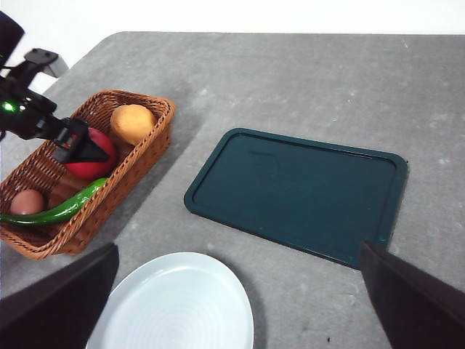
shift to point the jaws at the plate seen at (175, 306) ... 7cm to the left and 20cm down
end effector tip to the tomato seen at (88, 171) distance ... 43cm
the plate seen at (175, 306) forward distance from tips along the gripper's pointing direction ... 19cm
the green pepper seen at (62, 207) left or right of hand ... left
